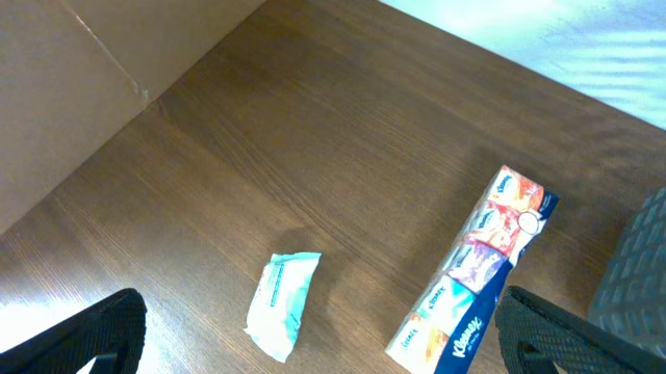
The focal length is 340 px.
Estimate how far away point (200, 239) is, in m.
0.473
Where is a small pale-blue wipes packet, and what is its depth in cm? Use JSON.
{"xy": [283, 304], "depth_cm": 38.7}
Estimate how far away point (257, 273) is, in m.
0.447
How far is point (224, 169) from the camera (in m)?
0.515
